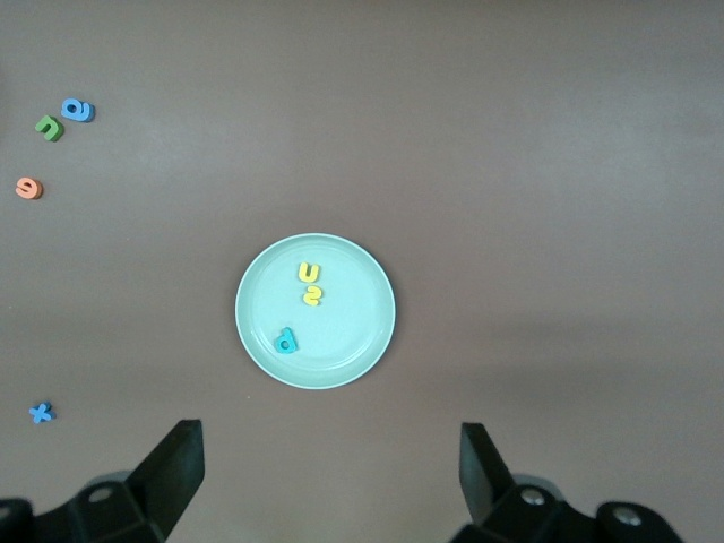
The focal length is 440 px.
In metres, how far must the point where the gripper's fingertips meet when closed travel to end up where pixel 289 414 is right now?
0.453

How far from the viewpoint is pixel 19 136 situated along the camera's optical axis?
0.539 meters

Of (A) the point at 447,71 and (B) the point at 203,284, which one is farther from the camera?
(B) the point at 203,284

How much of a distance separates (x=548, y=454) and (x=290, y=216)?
1.548 feet

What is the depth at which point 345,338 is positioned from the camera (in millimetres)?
568

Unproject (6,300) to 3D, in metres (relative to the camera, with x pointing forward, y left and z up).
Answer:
(0.566, 0.468, -0.035)

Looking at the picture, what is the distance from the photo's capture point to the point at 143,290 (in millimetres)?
566

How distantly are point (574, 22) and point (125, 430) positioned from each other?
0.780 m

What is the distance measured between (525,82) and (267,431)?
1.836ft

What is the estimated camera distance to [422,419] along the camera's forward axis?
589 mm

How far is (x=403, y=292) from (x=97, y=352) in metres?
0.412

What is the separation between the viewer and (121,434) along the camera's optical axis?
59.2 cm

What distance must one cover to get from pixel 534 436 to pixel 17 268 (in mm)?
717

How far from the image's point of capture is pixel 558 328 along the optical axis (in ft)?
1.879

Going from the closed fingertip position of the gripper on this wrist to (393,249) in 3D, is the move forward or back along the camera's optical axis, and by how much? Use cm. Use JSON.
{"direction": "forward", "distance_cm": 39.5}

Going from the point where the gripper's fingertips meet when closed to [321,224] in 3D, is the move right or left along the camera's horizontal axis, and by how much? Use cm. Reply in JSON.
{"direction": "left", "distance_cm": 4.4}

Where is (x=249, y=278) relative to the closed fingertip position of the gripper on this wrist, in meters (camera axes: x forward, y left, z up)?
(0.382, 0.133, 0.053)

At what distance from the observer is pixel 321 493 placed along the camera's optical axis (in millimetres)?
603

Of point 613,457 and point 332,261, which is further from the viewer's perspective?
point 613,457

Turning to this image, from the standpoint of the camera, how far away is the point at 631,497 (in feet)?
1.976

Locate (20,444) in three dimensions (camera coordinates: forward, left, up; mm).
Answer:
(593, 470, -233)

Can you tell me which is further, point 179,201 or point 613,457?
point 613,457

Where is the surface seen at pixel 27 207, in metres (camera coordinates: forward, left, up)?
(0.550, 0.428, 0.083)

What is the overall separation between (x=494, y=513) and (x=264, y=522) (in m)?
0.611

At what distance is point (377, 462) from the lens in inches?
23.50
